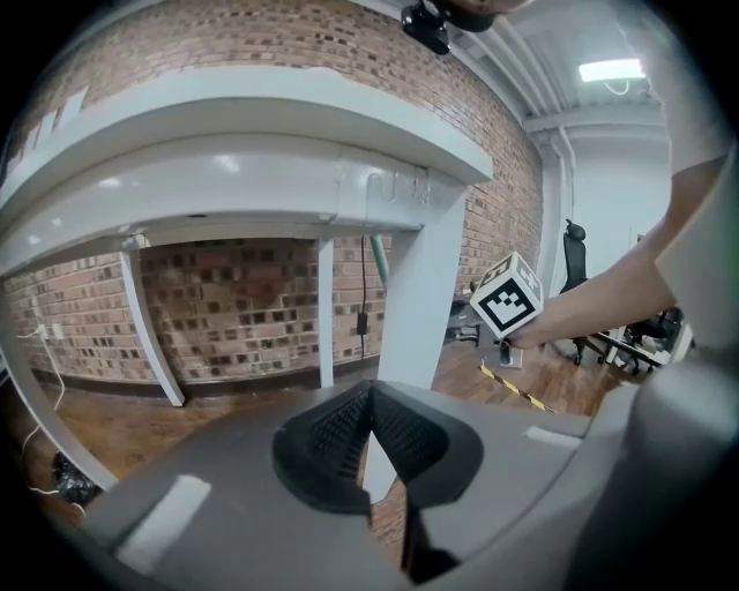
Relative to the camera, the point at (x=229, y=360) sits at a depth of 606 millimeters.
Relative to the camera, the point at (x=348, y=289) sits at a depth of 770 millimeters.
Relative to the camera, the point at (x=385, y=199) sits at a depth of 112 millimeters.
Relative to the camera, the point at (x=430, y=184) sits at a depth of 121 millimeters.
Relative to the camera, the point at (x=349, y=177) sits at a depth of 98 millimeters.
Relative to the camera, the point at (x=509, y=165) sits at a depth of 1139 millimeters.
